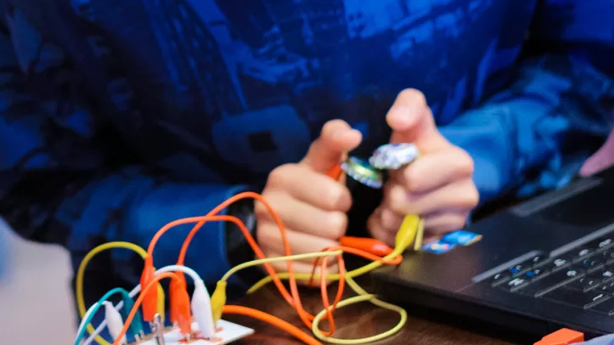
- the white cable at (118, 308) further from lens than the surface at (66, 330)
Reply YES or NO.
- NO
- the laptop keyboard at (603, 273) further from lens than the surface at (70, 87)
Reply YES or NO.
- NO
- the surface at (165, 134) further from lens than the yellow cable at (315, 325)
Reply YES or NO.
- YES
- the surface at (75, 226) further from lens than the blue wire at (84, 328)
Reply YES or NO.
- YES
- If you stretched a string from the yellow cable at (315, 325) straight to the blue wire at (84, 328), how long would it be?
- 16.7 centimeters
